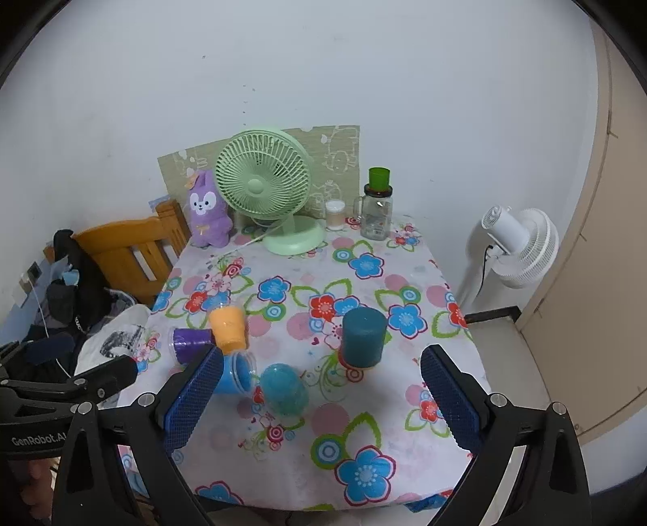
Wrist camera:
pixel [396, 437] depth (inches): 11.9
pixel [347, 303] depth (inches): 19.7
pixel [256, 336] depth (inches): 17.9
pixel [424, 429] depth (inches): 11.9
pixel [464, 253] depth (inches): 34.5
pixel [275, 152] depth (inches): 16.3
